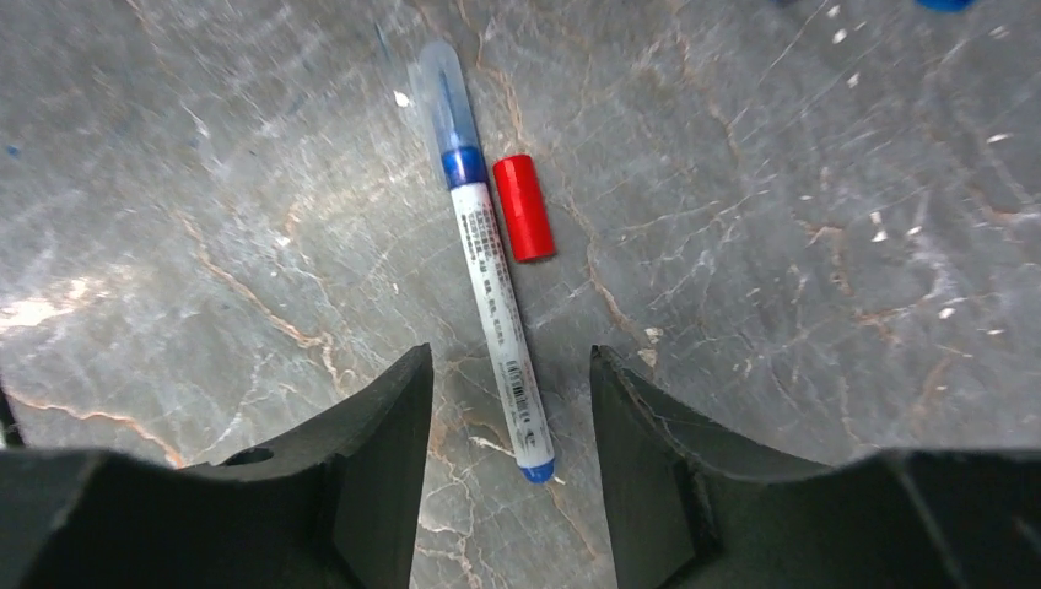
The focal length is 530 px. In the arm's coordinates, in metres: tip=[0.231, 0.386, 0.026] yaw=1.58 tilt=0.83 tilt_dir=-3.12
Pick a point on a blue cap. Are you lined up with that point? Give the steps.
Blue cap: pixel (537, 475)
Spot straight below the gripper: (513, 351)
Error right in the image ≈ 0.008 m
Error up in the image ≈ -0.038 m
Image right, in the arm's axes = (cos(yaw), sin(yaw)) = (cos(1.58), sin(1.58)) = (-0.009, 1.000)
Image up, in the arm's axes = (-sin(yaw), cos(yaw)) = (-1.000, -0.009)
Move = error right · image right + error up · image up = 0.008 · (-0.009, 1.000) + (-0.038) · (-1.000, -0.009) = (0.038, 0.008) m
New position = tip + move = (0.231, 0.386) + (0.038, 0.008) = (0.269, 0.394) m
Length of the move = √(0.038² + 0.008²) = 0.039 m
Lined up (within 0.02 m)? 0.039 ≥ 0.02, so no
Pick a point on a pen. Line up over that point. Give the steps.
Pen: pixel (438, 86)
Spot straight below the gripper: (513, 351)
Error right in the image ≈ -0.021 m
Error up in the image ≈ 0.078 m
Image right, in the arm's axes = (cos(yaw), sin(yaw)) = (cos(1.58), sin(1.58)) = (-0.009, 1.000)
Image up, in the arm's axes = (-sin(yaw), cos(yaw)) = (-1.000, -0.009)
Move = error right · image right + error up · image up = -0.021 · (-0.009, 1.000) + 0.078 · (-1.000, -0.009) = (-0.078, -0.022) m
New position = tip + move = (0.231, 0.386) + (-0.078, -0.022) = (0.153, 0.364) m
Length of the move = √((-0.078)² + (-0.022)²) = 0.081 m
Lined up to begin with (within 0.02 m)? 0.081 ≥ 0.02, so no
